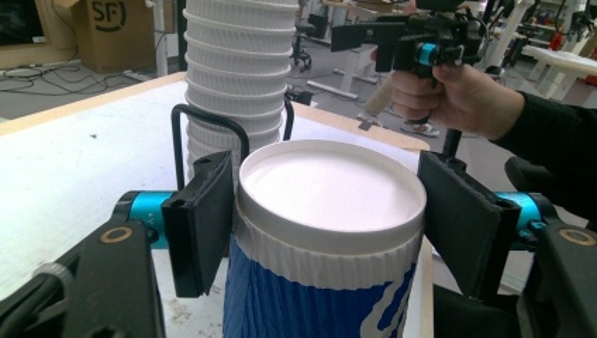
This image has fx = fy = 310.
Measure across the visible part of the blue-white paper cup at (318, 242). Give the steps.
Actual size ~ 5.3 cm
Endpoints: (233, 234), (417, 253)
Apparent size = sqrt((417 - 233)**2 + (253 - 234)**2) = 185 px
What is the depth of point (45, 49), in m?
2.22
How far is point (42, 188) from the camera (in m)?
0.31
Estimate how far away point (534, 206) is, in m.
0.08
